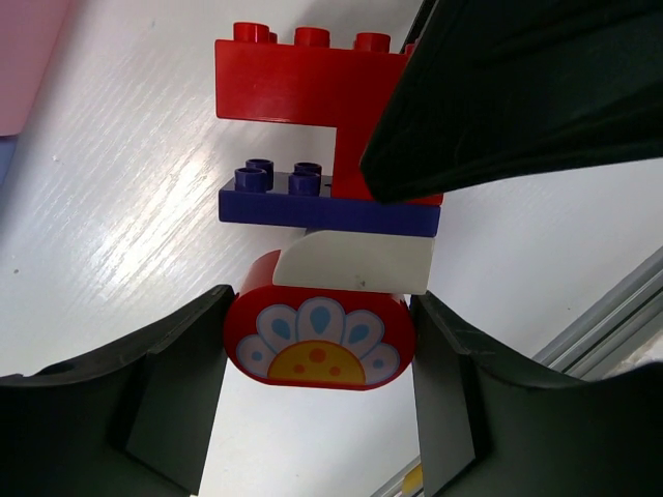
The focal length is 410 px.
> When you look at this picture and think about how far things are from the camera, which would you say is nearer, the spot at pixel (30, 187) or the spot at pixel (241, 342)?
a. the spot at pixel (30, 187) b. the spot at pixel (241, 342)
b
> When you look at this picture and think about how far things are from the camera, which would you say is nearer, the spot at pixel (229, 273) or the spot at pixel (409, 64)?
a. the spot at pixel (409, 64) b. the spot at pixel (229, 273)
a
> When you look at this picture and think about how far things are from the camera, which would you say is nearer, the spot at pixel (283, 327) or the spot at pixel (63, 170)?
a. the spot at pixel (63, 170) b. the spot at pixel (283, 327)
b
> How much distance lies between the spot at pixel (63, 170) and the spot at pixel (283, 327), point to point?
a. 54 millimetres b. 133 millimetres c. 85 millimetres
b
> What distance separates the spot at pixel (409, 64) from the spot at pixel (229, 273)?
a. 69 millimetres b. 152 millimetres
b
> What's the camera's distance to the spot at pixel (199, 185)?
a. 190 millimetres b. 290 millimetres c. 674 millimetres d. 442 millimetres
a
